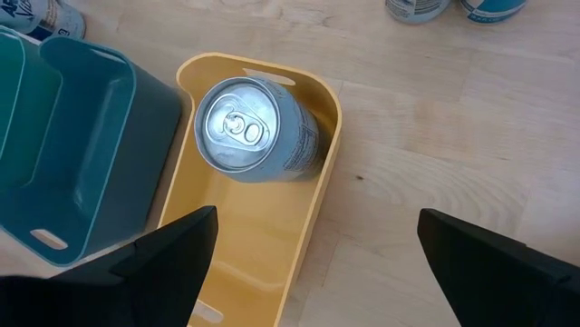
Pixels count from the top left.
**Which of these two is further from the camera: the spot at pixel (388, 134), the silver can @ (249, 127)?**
The spot at pixel (388, 134) is further away.

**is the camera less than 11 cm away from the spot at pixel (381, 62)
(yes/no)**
no

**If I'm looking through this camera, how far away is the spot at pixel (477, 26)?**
Depth: 24.2 cm.

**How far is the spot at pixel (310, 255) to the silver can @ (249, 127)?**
About 15.9 cm, straight-line.

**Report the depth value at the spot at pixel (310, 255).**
Roughly 27.5 cm from the viewpoint.

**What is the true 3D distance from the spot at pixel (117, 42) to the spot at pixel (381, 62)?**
Approximately 32.4 cm.

